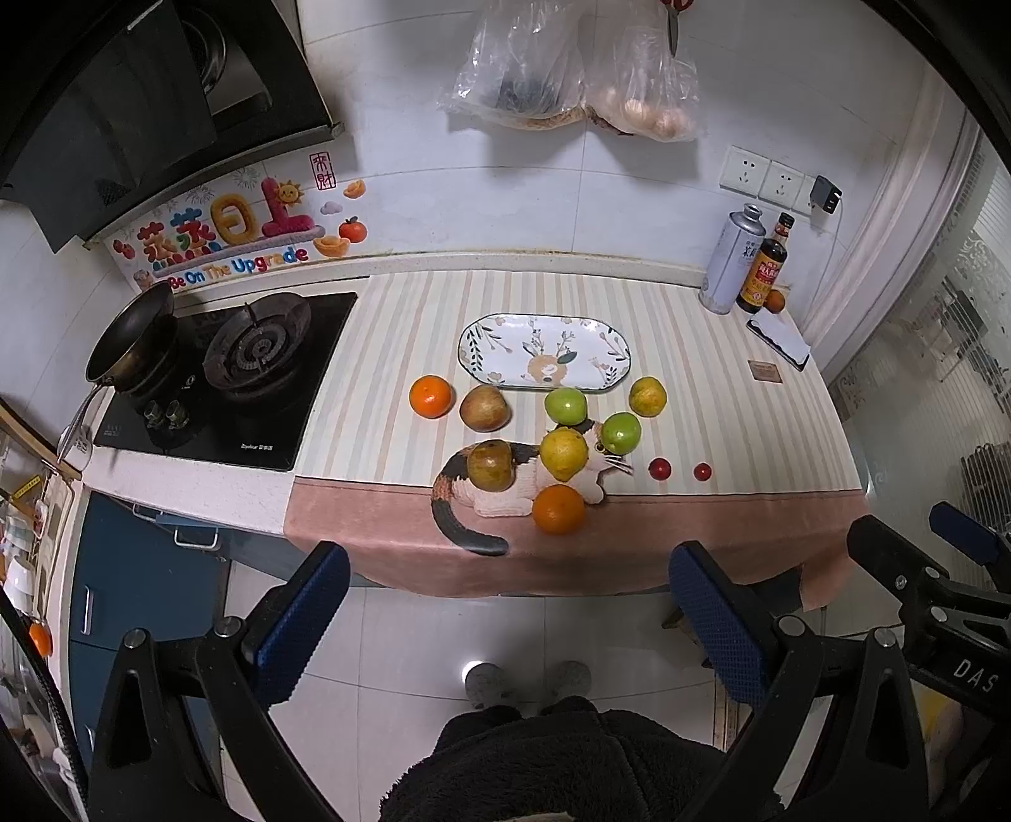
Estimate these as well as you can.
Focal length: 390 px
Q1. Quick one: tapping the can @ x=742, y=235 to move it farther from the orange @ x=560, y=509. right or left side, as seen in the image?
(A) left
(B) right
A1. (A) left

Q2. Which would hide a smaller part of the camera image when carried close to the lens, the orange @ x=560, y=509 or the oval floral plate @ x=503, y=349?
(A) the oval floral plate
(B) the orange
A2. (B) the orange

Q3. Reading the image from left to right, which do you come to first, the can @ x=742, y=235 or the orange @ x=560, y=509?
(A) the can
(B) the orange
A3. (B) the orange

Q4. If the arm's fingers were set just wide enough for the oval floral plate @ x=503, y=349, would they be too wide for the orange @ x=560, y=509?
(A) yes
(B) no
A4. (A) yes

